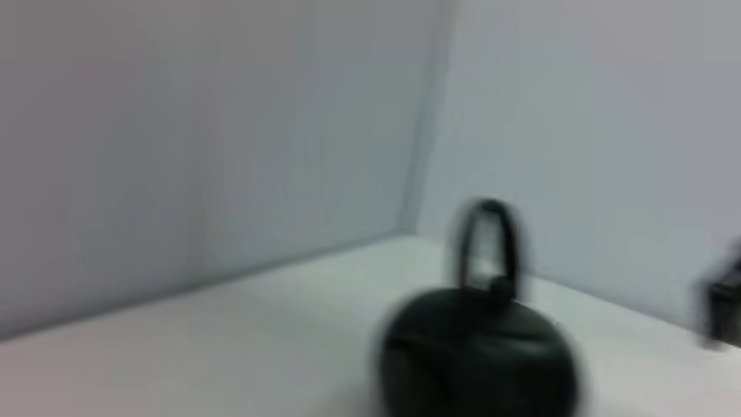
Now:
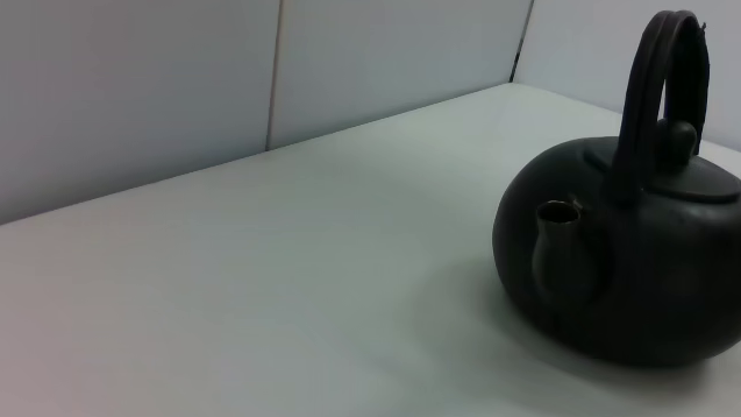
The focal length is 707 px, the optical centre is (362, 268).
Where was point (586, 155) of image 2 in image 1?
[436, 301]
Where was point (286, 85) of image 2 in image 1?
[207, 239]
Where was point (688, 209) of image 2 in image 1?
[505, 342]
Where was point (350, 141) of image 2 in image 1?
[262, 284]
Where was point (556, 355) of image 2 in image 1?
out of view
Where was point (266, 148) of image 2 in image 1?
[188, 289]
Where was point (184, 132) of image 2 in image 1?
[117, 279]
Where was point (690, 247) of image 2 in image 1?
[508, 371]
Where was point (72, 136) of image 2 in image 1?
[22, 285]
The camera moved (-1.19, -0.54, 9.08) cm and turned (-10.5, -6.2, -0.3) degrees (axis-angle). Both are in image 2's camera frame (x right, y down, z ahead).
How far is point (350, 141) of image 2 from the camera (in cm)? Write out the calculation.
Same point in image 1: (262, 284)
Lens distortion: small
With the camera's turn undone = (262, 284) rotated by (10.5, 6.2, 0.3) degrees = (339, 153)
Parallax in y = 153 - 141 = 12 px
Pixels from centre = 153 - 268 = -115 px
Depth = (focal length * move down - pixels from centre * move ahead) / parallax = (707 * (-0.54) - (-115) * 9.08) / 12 = (-381.78 - (-1044.2)) / 12 = 662.42 / 12 = 55.2 cm
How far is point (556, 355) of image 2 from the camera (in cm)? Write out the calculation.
Same point in image 1: out of view, so can't triangulate
Depth ≈ 34.0 cm
